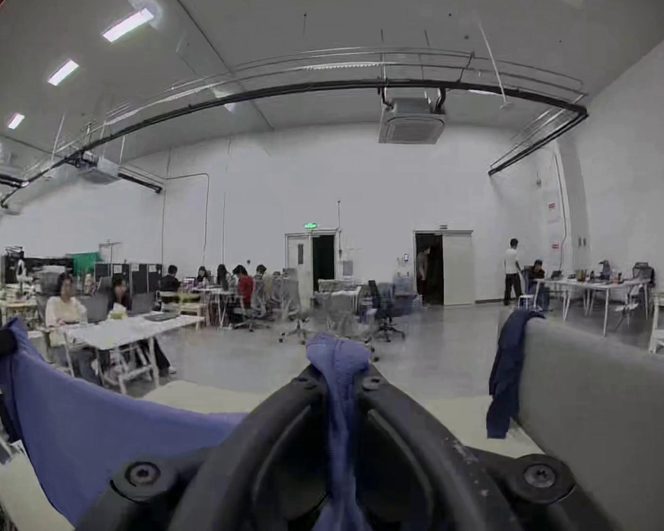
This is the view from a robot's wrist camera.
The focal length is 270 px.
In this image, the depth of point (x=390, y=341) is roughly 13.8 ft.
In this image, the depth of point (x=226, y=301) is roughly 16.6 ft.
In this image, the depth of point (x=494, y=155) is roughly 21.6 ft.
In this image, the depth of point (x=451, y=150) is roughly 22.3 ft.
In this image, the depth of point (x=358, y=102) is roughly 20.0 ft.
